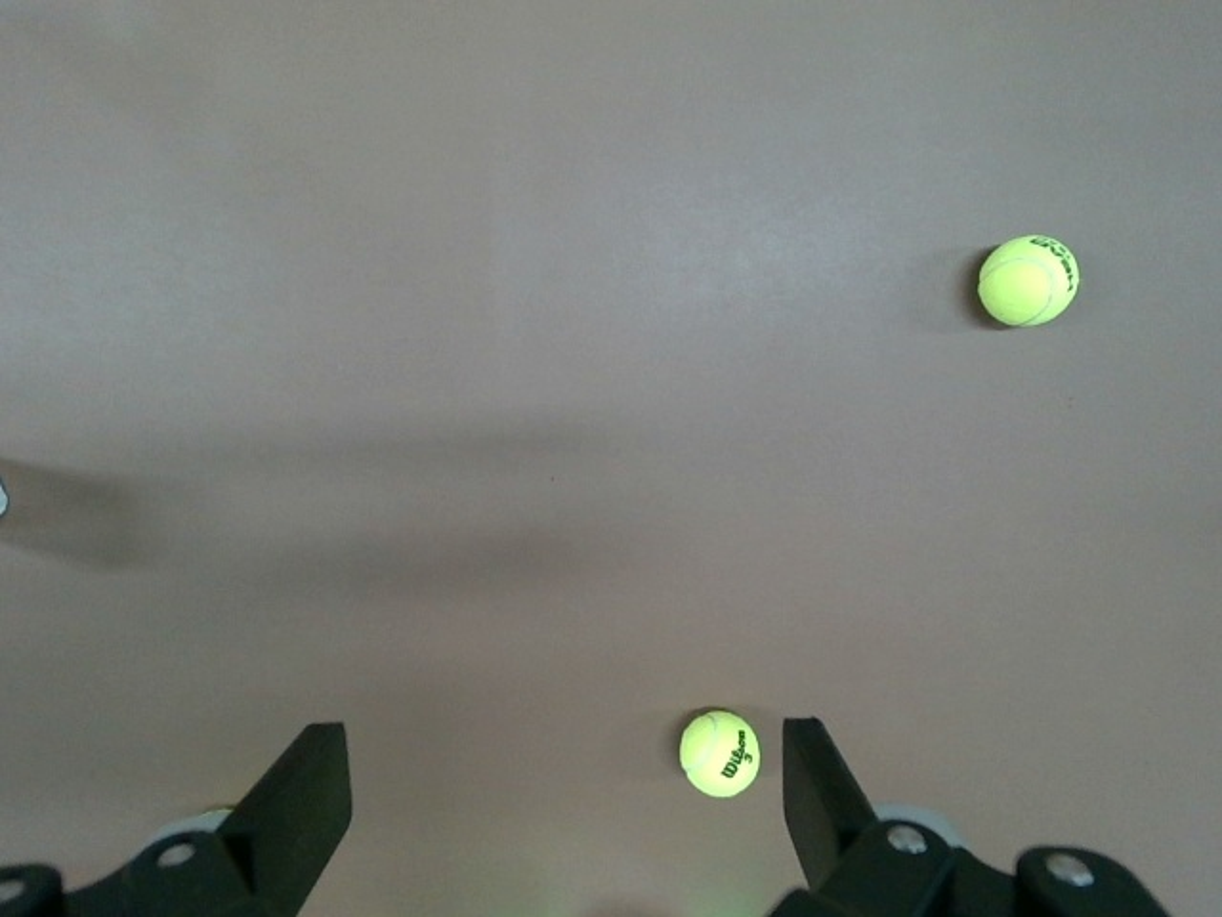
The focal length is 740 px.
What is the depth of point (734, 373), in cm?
61.0
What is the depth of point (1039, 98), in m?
0.565
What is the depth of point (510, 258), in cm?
59.7
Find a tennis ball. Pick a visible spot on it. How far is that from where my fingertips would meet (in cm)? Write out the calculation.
Where the fingertips would meet: at (566, 730), depth ≈ 16.4 cm
Tennis ball: at (1028, 277), depth ≈ 53.9 cm
Ahead = object depth - fingertip depth = 53.9 - 16.4 = 37.5 cm
Right of the fingertips ≈ 31.4 cm
Down from the fingertips ≈ -19.5 cm
Distance = √(ahead² + right² + down²) = √(37.5² + 31.4² + (-19.5)²) = 52.7 cm
